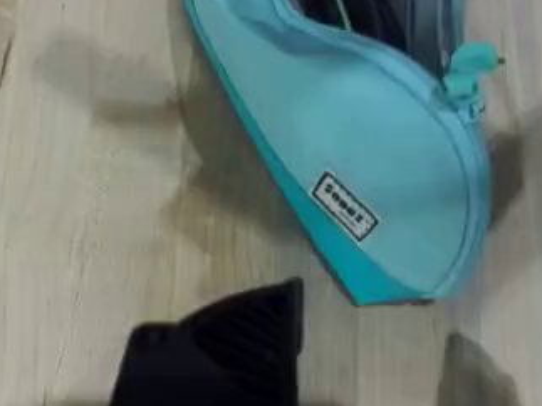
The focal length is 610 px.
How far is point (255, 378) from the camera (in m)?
0.152
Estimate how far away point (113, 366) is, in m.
0.271
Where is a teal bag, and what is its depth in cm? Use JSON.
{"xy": [361, 109], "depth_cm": 24.9}
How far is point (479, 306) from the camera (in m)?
0.315
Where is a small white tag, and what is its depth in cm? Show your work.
Pixel: (338, 200)
Edges: (319, 181), (370, 232)
Apparent span = sqrt((370 - 319)**2 + (232 - 181)**2) = 72 px
True span ~ 3.2 cm
Distance from the camera = focal length * true span / apparent span = 610 * 3.2 / 72 = 27.1 cm
